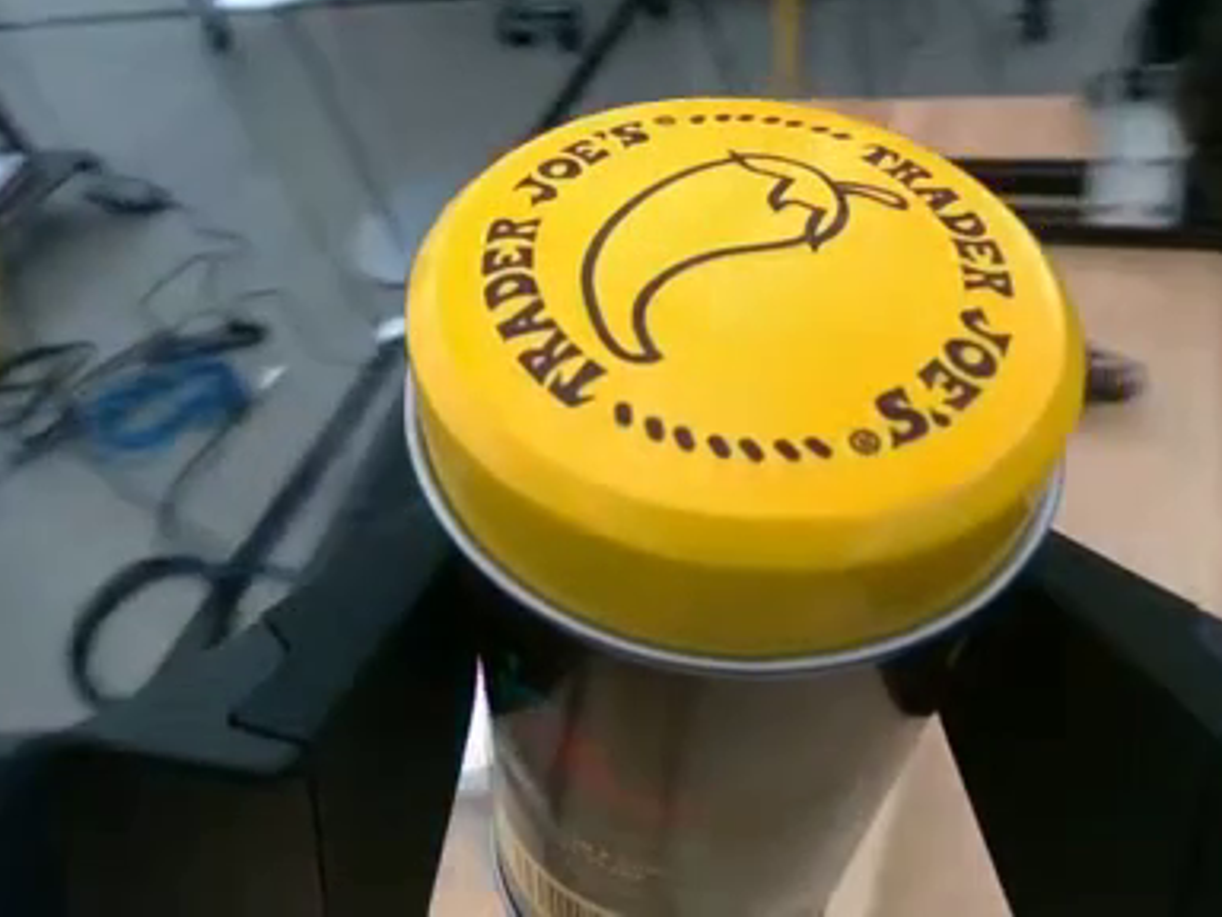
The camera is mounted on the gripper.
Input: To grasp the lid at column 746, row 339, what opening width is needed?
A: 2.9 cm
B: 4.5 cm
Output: B
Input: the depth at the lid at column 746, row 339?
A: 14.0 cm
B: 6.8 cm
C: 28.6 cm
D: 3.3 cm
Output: B
